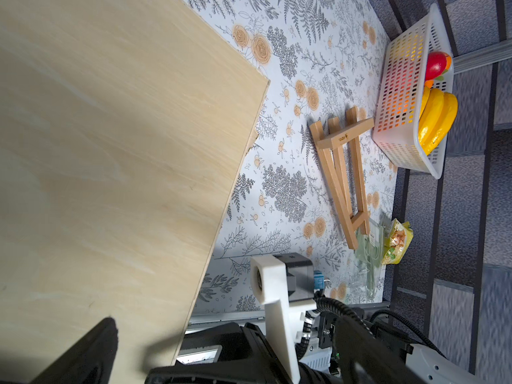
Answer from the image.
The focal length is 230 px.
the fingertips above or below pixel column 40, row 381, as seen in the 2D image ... above
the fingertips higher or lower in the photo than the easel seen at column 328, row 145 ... lower
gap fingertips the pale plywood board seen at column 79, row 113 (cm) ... 15
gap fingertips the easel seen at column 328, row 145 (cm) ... 38
